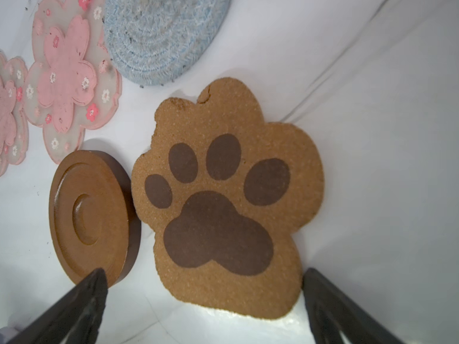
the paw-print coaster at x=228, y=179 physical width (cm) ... 11
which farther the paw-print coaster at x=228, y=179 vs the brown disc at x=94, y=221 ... brown disc
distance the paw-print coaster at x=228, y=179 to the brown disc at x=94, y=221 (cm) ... 12
